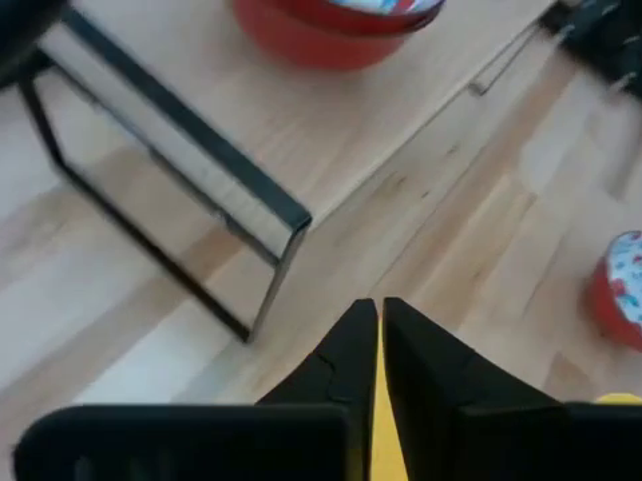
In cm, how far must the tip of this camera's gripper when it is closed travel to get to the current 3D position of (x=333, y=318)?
23.3

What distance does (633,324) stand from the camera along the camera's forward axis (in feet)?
1.114

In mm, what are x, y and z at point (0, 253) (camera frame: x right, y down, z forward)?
(-215, 9, 300)

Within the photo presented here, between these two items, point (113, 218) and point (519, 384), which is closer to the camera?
point (519, 384)

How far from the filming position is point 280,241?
0.190 m

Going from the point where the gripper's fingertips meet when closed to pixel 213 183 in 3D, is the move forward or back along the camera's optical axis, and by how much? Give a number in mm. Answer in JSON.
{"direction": "forward", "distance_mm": 86}

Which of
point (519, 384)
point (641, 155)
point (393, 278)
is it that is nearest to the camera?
point (519, 384)

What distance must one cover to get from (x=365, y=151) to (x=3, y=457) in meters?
0.267

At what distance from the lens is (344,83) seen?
0.243 m

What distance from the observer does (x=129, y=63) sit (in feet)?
0.562

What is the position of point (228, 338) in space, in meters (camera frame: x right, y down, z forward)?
(-0.066, 0.070, 0.311)

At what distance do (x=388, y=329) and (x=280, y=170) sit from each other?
0.129m

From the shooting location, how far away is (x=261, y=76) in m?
0.230

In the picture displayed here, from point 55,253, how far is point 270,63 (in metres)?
0.203

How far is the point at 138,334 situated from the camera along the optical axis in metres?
0.299

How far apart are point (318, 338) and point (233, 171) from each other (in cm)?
19.6

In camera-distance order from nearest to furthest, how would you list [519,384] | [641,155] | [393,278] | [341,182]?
[519,384] < [341,182] < [393,278] < [641,155]

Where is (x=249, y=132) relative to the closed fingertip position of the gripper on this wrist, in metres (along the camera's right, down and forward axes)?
(-0.050, -0.072, 0.103)

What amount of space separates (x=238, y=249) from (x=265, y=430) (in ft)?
1.033

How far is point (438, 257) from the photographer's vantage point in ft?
1.279

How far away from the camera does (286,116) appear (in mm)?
222

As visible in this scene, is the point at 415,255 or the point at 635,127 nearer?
the point at 415,255

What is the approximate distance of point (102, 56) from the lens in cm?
17.4

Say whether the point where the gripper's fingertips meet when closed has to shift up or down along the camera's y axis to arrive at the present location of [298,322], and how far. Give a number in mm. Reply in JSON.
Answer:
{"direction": "down", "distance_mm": 42}

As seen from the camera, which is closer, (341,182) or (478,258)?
(341,182)

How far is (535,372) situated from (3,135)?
1.533 feet

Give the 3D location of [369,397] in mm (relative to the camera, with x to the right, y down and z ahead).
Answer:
(7, 23, 64)
